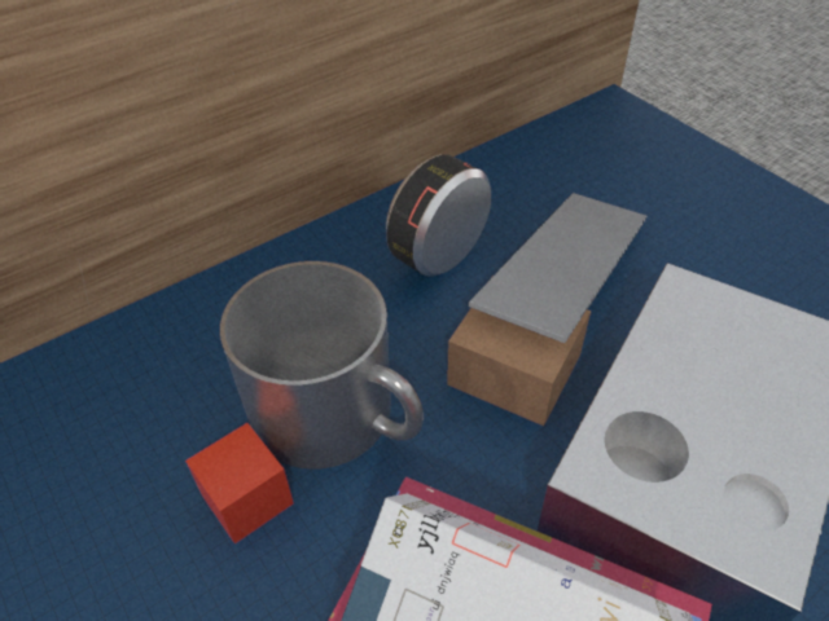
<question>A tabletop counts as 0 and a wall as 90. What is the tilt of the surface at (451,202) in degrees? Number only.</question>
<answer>89</answer>
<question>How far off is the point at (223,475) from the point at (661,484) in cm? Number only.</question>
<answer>22.6</answer>
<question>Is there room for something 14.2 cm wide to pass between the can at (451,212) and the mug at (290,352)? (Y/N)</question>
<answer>N.</answer>
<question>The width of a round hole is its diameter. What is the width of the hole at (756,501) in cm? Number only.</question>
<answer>2.9</answer>
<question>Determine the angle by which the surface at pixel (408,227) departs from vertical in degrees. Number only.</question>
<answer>24</answer>
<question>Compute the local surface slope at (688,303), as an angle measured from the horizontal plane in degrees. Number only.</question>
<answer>0</answer>
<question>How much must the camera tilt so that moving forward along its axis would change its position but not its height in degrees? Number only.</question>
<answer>47</answer>
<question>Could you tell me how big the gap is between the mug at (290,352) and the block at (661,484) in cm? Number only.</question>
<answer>8.0</answer>
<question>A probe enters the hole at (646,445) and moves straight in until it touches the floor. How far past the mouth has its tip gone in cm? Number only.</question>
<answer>3.3</answer>
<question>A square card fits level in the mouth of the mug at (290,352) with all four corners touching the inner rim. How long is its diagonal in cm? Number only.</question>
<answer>8.7</answer>
